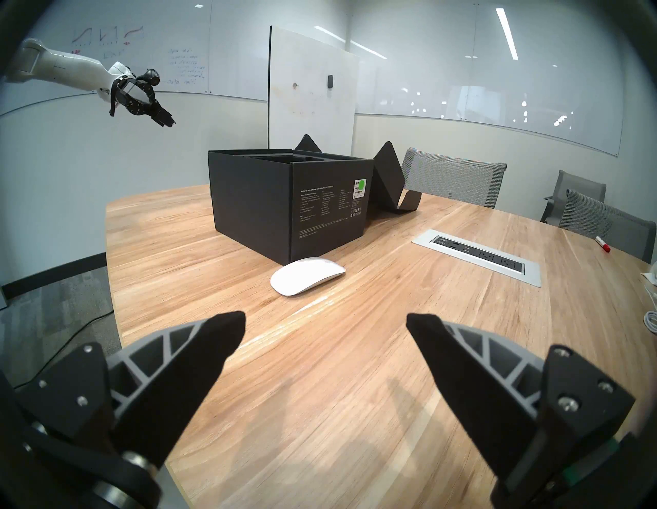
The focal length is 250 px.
How far does the small white label at (359, 187) lie from the point of view of this shot?
Answer:
about 450 millimeters
Report the depth value at point (464, 107).
Answer:
about 2153 millimeters
What's the distance from my viewpoint to point (214, 138)?
Answer:
about 2048 millimeters
camera-to-point (557, 306) minus camera-to-point (435, 427)?
Answer:
about 151 millimeters
From this vantage point, how far off is point (482, 405)?
Answer:
about 59 millimeters
Depth to point (338, 13), please.
Answer:
about 2416 millimeters
